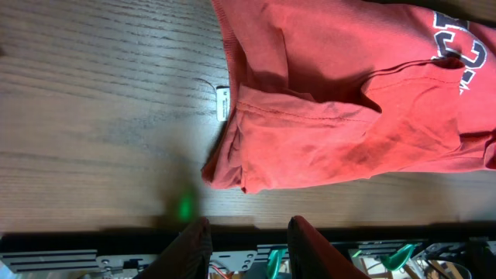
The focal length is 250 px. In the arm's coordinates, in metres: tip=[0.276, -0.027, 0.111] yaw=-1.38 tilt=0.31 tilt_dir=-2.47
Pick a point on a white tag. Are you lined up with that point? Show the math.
White tag: at (222, 91)
Where the gripper would land: (225, 74)
Error right in the picture ≈ -0.002 m
Error up in the picture ≈ -0.015 m
Picture right, in the arm's axes = (cos(yaw), sin(yaw)) = (cos(-1.38), sin(-1.38)) = (0.190, -0.982)
Picture up, in the arm's axes = (-sin(yaw), cos(yaw)) = (0.982, 0.190)
Move = error right × picture right + error up × picture up = -0.002 × (0.190, -0.982) + (-0.015) × (0.982, 0.190) = (-0.015, -0.001) m
New position = tip + move = (0.276, -0.027) + (-0.015, -0.001) = (0.261, -0.028) m
Length of the move = √((-0.015)² + (-0.001)²) = 0.015 m
Lined up (within 0.02 m)? 0.015 < 0.02, so yes
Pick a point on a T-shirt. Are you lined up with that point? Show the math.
T-shirt: at (362, 77)
Where the gripper would land: (225, 74)
Error right in the picture ≈ 0.101 m
Error up in the picture ≈ 0.001 m
Picture right, in the arm's axes = (cos(yaw), sin(yaw)) = (cos(-1.38), sin(-1.38)) = (0.190, -0.982)
Picture up, in the arm's axes = (-sin(yaw), cos(yaw)) = (0.982, 0.190)
Move = error right × picture right + error up × picture up = 0.101 × (0.190, -0.982) + 0.001 × (0.982, 0.190) = (0.020, -0.099) m
New position = tip + move = (0.276, -0.027) + (0.020, -0.099) = (0.296, -0.126) m
Length of the move = √(0.020² + (-0.099)²) = 0.101 m
Lined up (within 0.02 m)? 0.101 ≥ 0.02, so no
